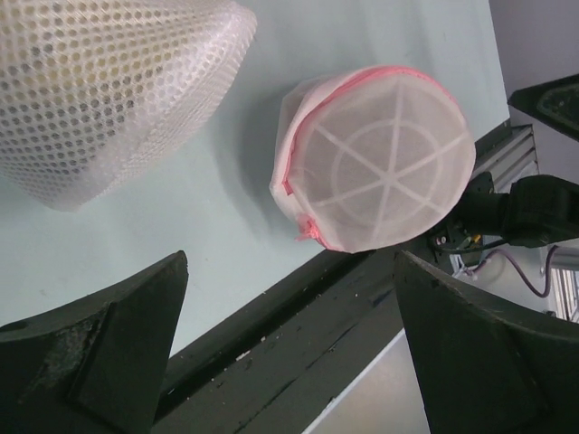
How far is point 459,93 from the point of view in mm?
546

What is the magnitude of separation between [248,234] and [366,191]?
4.61 inches

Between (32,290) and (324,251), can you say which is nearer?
(32,290)

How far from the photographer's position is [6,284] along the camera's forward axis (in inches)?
8.88

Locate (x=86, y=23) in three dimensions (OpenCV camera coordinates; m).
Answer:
(-0.071, -0.068, 0.121)

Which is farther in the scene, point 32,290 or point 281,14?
point 281,14

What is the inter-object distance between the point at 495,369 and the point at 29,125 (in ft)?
0.546

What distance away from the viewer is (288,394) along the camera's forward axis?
356 mm

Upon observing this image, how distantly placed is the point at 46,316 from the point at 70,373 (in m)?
0.019

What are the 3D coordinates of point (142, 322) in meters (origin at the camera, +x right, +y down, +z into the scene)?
(-0.045, 0.031, 0.106)

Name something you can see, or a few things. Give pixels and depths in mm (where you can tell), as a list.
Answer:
- larger white mesh cylinder (100, 81)
- laundry bag (389, 173): 278 mm

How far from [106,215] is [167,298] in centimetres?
16.4

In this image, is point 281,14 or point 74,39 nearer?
point 74,39

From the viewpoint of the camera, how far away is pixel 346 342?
15.92 inches

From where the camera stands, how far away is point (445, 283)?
0.344 ft

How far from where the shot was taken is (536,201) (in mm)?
429

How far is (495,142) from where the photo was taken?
2.075ft

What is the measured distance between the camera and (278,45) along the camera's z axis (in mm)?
345
